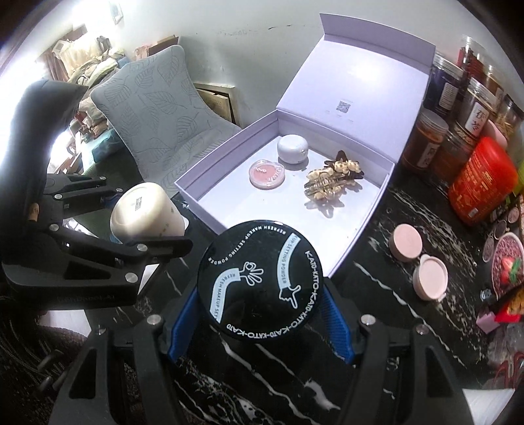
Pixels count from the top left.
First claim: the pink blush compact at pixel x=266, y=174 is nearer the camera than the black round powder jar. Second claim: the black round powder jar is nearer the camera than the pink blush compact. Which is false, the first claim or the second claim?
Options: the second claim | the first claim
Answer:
the first claim
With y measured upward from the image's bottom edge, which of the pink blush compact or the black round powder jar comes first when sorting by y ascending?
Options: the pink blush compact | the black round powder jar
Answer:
the black round powder jar
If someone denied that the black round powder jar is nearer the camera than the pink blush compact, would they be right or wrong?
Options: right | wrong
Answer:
wrong
